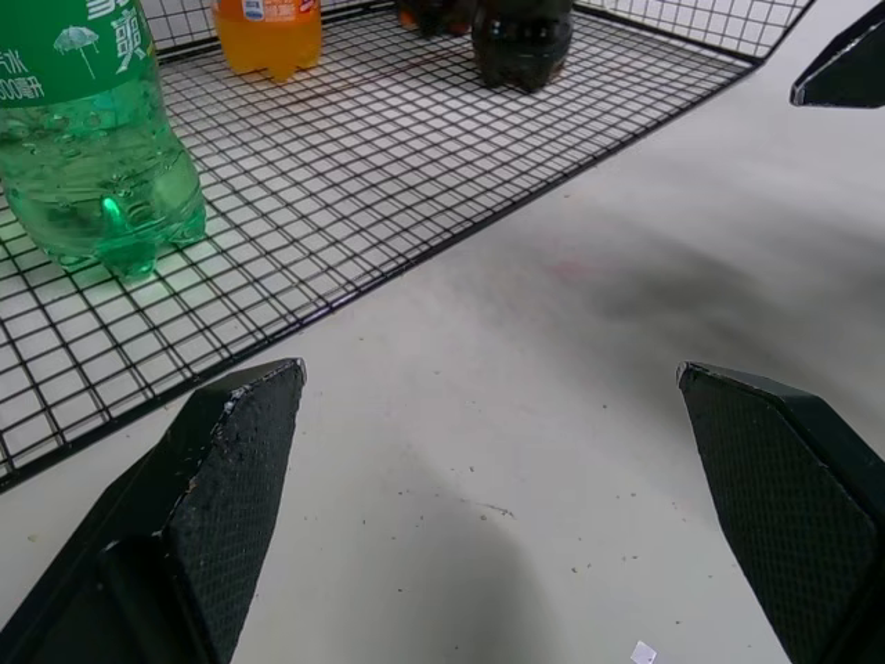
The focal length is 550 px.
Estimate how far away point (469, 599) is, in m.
0.12
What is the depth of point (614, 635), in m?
0.12
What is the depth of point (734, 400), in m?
0.08
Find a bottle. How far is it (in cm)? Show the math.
Location: (274, 35)
Opposite edges: (221, 41), (320, 41)
Span in the image = 320 - 221 = 99 px
Physical span ≈ 5.7 cm
Depth = focal length * physical span / span in the image = 550 * 5.7 / 99 = 31.7 cm
